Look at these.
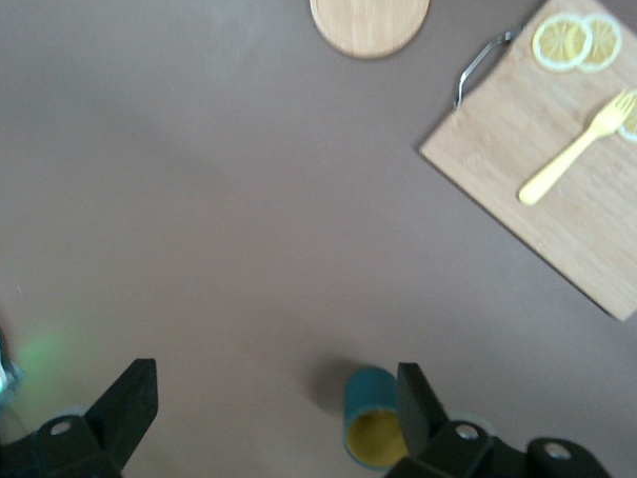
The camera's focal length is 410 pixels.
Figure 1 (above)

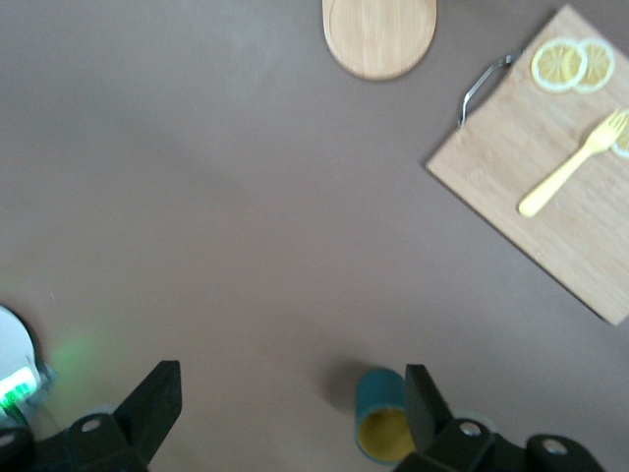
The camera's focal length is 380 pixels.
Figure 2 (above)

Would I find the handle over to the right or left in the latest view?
Right.
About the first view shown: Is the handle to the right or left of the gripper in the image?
Right.
